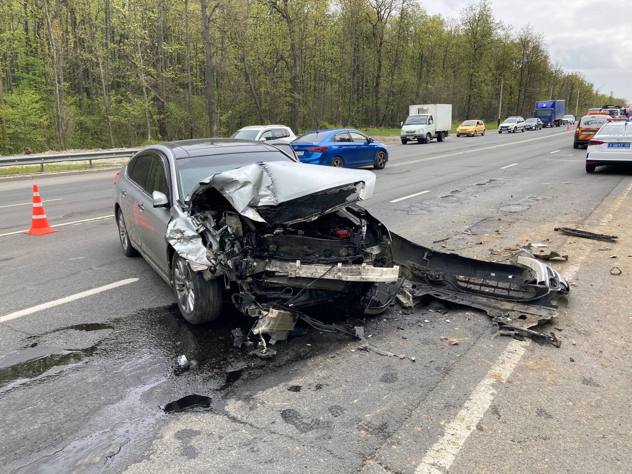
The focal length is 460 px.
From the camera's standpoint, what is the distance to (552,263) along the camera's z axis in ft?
20.6

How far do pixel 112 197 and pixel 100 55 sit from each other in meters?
27.6

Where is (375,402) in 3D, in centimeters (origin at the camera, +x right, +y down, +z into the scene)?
(42, 117, 327)

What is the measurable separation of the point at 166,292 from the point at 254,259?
199 cm

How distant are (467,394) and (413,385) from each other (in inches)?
15.3

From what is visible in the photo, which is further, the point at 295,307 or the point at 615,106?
the point at 615,106

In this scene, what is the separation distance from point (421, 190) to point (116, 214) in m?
8.21

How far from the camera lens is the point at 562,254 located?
667 cm

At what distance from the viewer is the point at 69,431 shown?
3016mm

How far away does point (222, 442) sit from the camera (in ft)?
9.45

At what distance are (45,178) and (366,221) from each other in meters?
18.1

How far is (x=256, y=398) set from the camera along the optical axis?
336 centimetres

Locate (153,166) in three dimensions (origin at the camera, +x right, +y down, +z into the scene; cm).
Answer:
(-200, -87, 570)

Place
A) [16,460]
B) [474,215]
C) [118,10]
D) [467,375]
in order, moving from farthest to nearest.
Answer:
1. [118,10]
2. [474,215]
3. [467,375]
4. [16,460]

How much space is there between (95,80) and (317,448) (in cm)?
5425

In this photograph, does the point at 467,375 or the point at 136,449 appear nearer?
the point at 136,449

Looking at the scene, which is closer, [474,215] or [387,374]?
[387,374]

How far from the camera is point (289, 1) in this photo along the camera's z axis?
125ft

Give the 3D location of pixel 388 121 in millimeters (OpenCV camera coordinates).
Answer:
(9456, -15136, 60594)

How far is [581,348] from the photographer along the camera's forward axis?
3998 millimetres

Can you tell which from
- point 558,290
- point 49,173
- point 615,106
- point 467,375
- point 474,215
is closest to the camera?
point 467,375

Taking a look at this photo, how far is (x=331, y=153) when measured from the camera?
618 inches

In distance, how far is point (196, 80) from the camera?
46.4 metres
